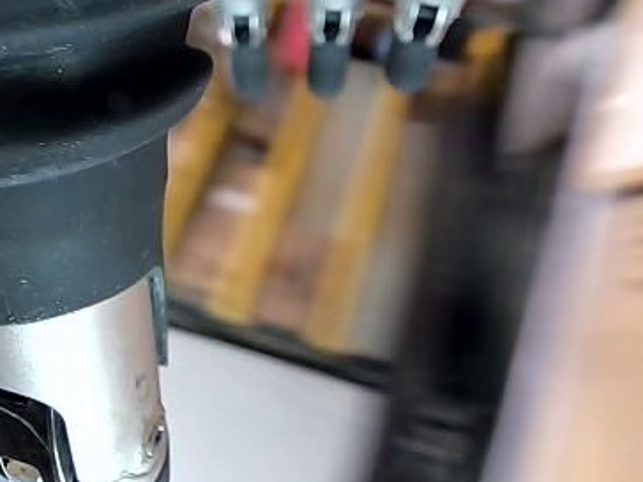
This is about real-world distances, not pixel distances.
Between the spot at pixel <85, 29> and the spot at pixel <92, 366>, the distance is 1.8 inches.
From the lens, the spot at pixel <85, 29> is about 1.8 inches away.
Measured point to point, the spot at pixel <46, 323> and the spot at pixel <68, 322> are 0.1 inches apart.
The vector from the spot at pixel <64, 373> to the spot at pixel <103, 188> has a length of 1.1 inches.
